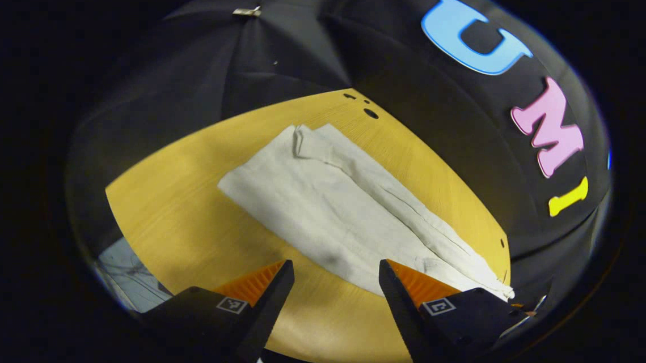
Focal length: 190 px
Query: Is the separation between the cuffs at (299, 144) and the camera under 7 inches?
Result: no
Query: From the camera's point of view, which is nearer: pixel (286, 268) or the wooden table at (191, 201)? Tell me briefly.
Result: Pixel (286, 268) is in front.
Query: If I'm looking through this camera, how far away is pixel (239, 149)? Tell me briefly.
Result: That's 8.8 inches.
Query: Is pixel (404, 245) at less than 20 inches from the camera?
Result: yes
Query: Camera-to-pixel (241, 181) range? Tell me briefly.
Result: Approximately 7.7 inches.
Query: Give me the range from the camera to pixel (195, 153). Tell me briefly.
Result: It's 7.5 inches away.
